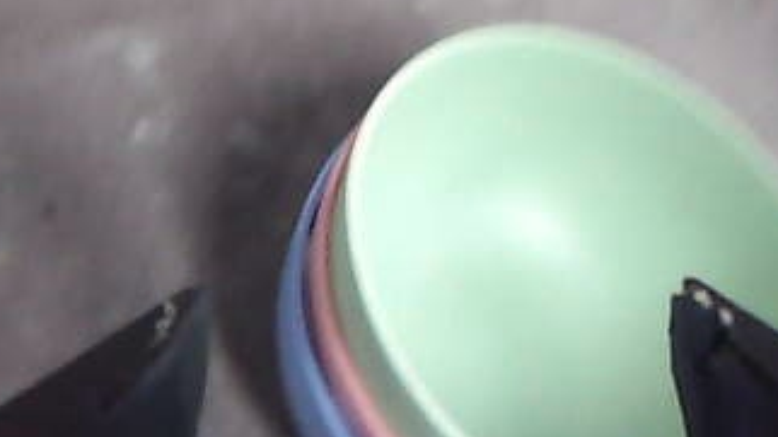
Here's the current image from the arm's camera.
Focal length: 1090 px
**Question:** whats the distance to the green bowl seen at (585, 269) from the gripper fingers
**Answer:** 25.0 cm from the fingertips.

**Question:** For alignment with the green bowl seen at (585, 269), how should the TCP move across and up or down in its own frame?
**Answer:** Go 4.9 cm to the right and 11.5 cm down.

